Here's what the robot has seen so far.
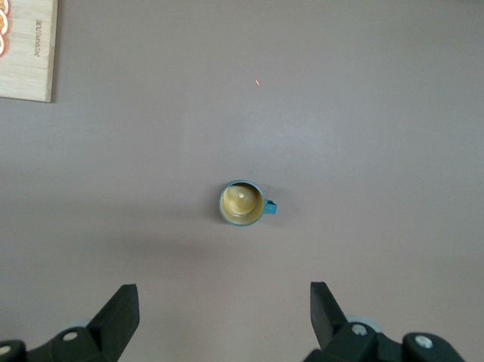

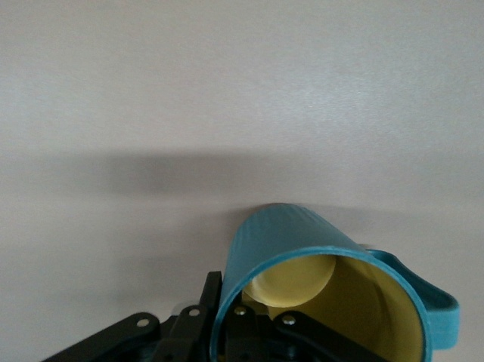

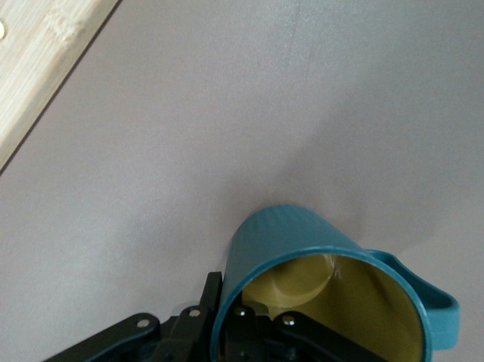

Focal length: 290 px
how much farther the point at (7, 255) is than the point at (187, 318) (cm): 10
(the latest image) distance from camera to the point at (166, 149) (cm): 20
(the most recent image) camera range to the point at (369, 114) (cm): 19
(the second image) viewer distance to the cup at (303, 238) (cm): 12
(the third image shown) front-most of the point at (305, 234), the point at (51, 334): point at (305, 234)
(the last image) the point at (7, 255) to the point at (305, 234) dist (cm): 22
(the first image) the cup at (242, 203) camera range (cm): 61
